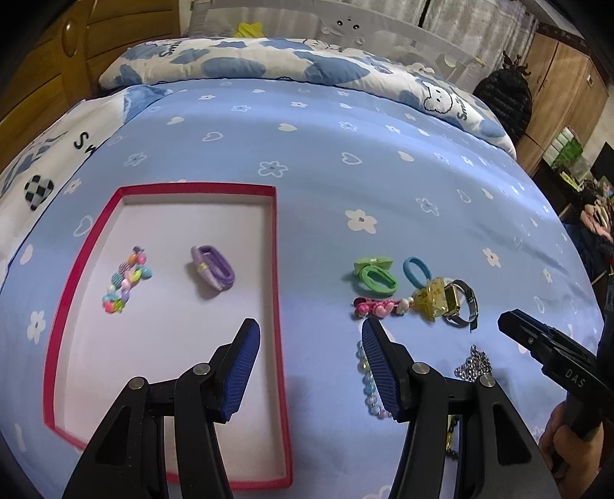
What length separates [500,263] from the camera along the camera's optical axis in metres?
0.312

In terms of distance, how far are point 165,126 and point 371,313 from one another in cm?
51.2

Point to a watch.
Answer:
[462,303]

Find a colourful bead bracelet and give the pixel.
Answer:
[126, 280]

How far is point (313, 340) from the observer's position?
7.60 inches

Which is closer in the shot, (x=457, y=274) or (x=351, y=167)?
(x=457, y=274)

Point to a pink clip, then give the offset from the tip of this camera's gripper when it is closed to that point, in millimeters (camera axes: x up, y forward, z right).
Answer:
(378,306), offset (-4, 77, 61)

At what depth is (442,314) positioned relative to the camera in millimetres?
221

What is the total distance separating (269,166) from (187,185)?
0.416ft

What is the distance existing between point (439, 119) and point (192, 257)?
1062mm

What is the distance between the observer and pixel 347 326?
206mm

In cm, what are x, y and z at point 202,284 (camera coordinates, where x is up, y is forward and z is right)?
(-1.9, 20.3, -9.9)

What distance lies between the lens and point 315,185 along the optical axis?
31.6 cm

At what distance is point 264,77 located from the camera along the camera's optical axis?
614 millimetres

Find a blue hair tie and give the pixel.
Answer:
[416, 270]

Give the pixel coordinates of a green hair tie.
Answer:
[374,274]

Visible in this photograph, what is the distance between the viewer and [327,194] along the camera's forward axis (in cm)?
30.9

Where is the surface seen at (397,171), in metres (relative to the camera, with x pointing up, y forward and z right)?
(0.164, 0.386, 0.156)

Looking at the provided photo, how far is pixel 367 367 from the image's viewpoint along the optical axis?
185 millimetres

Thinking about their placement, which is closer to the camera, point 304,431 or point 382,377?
point 382,377

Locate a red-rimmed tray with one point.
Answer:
(277, 268)

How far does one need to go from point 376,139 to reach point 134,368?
1.813ft
